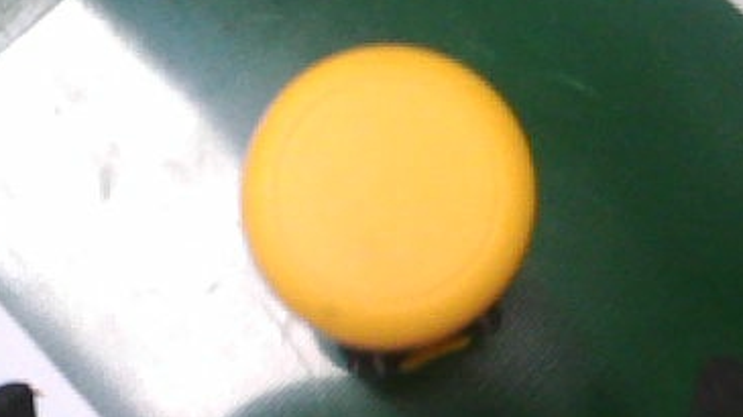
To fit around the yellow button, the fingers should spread 3.7cm.
